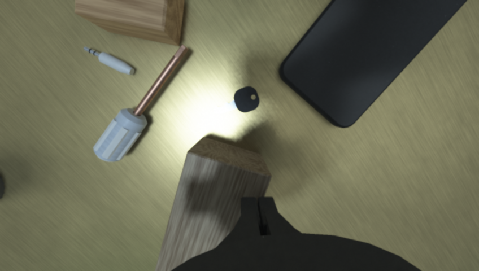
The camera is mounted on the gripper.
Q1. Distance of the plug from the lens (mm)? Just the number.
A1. 129

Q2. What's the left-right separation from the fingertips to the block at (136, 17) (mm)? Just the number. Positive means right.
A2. -71

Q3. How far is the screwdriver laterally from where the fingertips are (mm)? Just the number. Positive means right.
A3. -87

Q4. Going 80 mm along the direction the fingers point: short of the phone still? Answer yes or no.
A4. no

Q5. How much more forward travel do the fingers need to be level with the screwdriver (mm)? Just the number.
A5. 35

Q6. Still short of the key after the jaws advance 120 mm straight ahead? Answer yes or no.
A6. no

